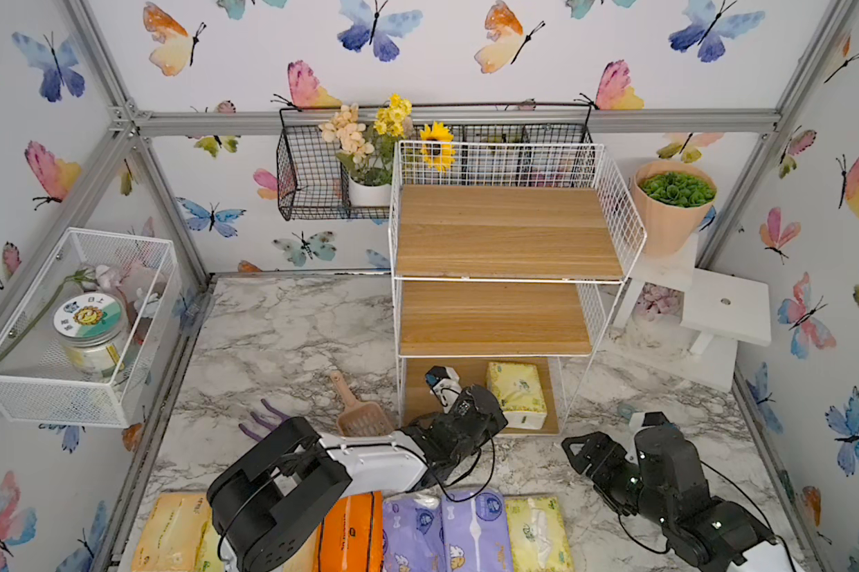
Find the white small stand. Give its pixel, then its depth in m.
(722, 312), 0.954 m
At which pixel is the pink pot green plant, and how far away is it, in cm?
(671, 203), 85.2 cm
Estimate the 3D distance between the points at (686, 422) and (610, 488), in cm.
36.7
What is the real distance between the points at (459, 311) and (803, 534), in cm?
71.0
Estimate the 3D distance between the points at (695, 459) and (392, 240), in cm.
43.8
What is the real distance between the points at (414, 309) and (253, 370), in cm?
41.5
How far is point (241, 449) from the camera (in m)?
0.96
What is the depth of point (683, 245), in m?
0.95
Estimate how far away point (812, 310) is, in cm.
89.9
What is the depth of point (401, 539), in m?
0.81
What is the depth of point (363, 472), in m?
0.55
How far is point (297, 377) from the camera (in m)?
1.06
